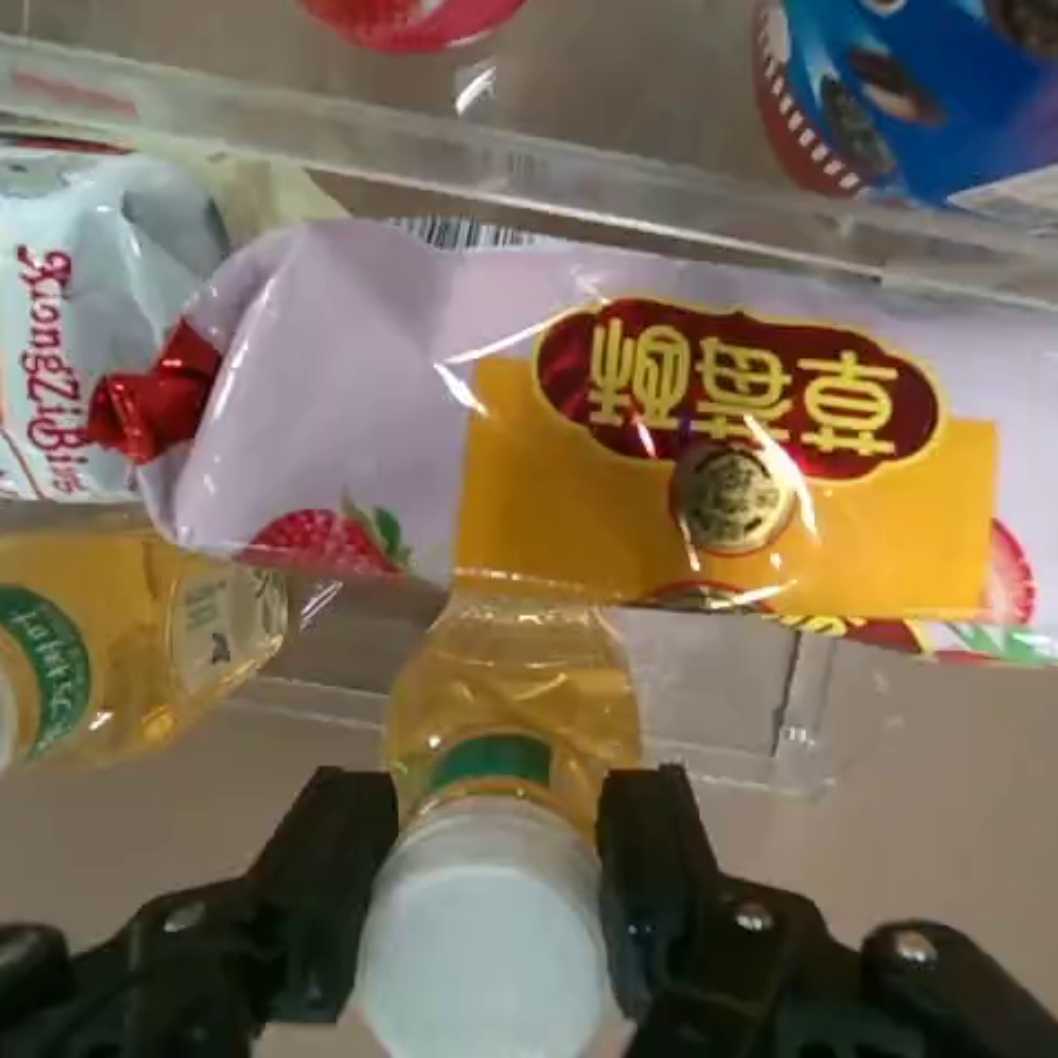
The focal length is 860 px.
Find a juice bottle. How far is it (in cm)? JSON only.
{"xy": [85, 647], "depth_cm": 19.0}
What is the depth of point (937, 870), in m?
0.33
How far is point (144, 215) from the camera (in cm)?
13.5
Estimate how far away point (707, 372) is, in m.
0.13
